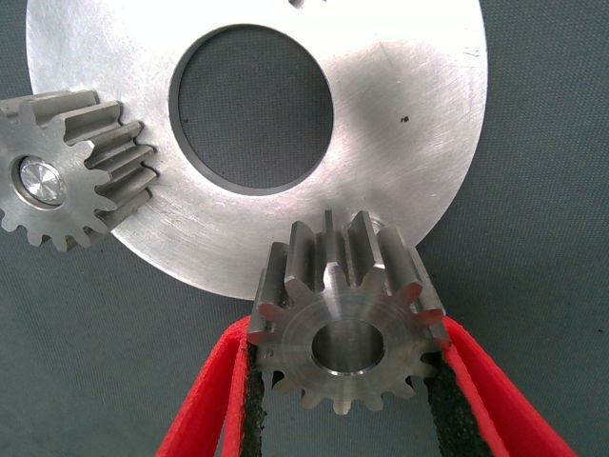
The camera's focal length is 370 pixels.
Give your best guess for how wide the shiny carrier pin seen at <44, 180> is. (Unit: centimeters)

1.4

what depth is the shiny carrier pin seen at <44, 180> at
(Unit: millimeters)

95

